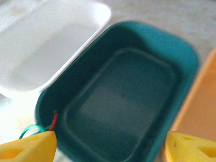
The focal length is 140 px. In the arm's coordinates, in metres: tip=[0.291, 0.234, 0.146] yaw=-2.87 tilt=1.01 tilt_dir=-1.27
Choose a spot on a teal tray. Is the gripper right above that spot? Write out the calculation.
Teal tray: at (121, 94)
Going straight down, the gripper lands at: (114, 156)
Offset right in the picture ≈ 0.014 m
Offset up in the picture ≈ 0.101 m
Picture right, in the arm's axes = (cos(yaw), sin(yaw)) = (cos(-2.87), sin(-2.87)) = (-0.963, -0.268)
Picture up, in the arm's axes = (-sin(yaw), cos(yaw)) = (0.268, -0.963)
Move = offset right × picture right + offset up × picture up = 0.014 × (-0.963, -0.268) + 0.101 × (0.268, -0.963) = (0.014, -0.101) m
New position = tip + move = (0.291, 0.234) + (0.014, -0.101) = (0.305, 0.133) m
Distance to move = √(0.014² + (-0.101)²) = 0.102 m
Lined up (within 0.02 m)? 0.102 ≥ 0.02, so no
